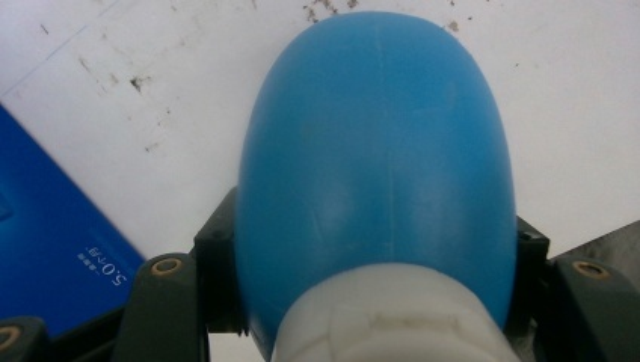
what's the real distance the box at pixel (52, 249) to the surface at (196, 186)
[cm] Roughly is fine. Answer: 9 cm
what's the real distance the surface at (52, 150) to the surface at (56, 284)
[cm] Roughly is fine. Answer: 9 cm
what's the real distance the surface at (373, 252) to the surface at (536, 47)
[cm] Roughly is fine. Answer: 20 cm
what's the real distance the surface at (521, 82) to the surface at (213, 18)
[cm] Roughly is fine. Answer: 19 cm
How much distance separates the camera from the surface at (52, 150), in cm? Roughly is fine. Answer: 22 cm
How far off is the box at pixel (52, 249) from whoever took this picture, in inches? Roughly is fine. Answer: 8 in
